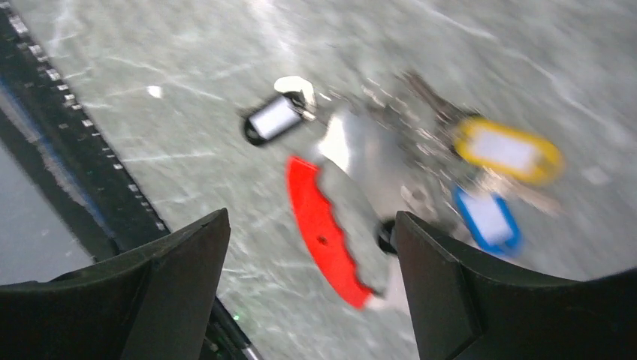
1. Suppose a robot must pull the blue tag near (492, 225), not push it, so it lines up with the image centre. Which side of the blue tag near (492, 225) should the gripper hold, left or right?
Left.
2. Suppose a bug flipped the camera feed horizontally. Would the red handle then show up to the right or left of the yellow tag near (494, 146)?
Right.
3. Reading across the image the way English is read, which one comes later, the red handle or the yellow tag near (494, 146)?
The yellow tag.
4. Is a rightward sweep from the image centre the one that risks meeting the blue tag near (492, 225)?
Yes.
